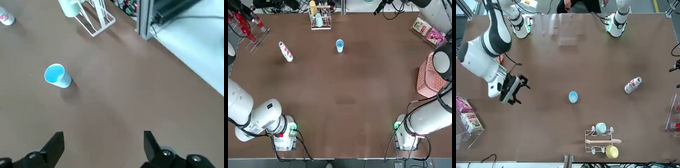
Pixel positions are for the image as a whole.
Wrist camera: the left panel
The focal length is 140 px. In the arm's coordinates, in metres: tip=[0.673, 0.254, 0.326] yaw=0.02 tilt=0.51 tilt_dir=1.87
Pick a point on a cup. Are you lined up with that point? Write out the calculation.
Cup: at (57, 75)
Spot straight below the gripper: (124, 135)
Offset right in the image ≈ -0.252 m
Offset up in the image ≈ 0.222 m
Image right, in the arm's axes = (cos(yaw), sin(yaw)) = (cos(0.02), sin(0.02)) = (1.000, 0.020)
Image up, in the arm's axes = (-sin(yaw), cos(yaw)) = (-0.020, 1.000)
Move = offset right * image right + offset up * image up = -0.252 * (1.000, 0.020) + 0.222 * (-0.020, 1.000) = (-0.256, 0.217) m
Target = tip + move = (0.673, 0.254) + (-0.256, 0.217) = (0.417, 0.471) m
Length of the move = sqrt((-0.256)^2 + 0.217^2) = 0.336 m
Lined up (within 0.02 m)? 0.336 >= 0.02, so no
